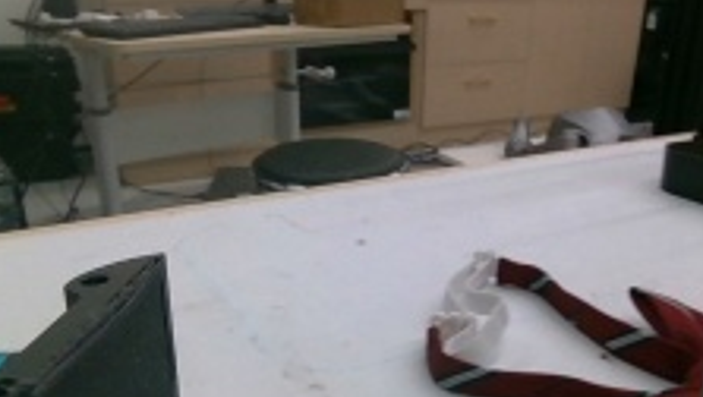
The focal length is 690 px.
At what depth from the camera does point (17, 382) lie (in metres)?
0.06

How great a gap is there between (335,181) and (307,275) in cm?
94.4

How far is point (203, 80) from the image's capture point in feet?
7.13

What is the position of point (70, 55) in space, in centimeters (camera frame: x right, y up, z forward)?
(-93.5, 47.4, 236.0)

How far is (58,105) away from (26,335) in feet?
7.42

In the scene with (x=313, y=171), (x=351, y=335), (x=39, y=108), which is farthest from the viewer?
(x=39, y=108)

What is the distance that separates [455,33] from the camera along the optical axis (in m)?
2.93

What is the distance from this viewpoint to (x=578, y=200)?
44.9 centimetres

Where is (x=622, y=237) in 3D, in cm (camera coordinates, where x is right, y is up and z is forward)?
(15.4, -2.3, 38.4)

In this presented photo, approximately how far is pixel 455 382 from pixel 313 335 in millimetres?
68

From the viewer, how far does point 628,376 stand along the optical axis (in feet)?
0.82

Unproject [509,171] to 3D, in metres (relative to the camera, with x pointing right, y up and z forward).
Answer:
(0.118, 0.019, 0.511)

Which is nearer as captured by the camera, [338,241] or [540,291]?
[540,291]

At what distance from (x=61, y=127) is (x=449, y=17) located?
1570mm

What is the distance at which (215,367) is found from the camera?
0.26m

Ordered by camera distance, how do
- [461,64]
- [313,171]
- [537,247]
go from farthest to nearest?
[461,64] → [313,171] → [537,247]

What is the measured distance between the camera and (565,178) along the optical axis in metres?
0.49

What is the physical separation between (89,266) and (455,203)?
223mm

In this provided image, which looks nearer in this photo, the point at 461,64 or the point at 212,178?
the point at 212,178

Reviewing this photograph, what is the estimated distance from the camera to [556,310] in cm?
29.9

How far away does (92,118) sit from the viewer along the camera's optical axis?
1738mm

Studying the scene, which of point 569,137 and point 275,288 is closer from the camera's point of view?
point 275,288

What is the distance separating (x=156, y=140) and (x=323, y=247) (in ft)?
5.21
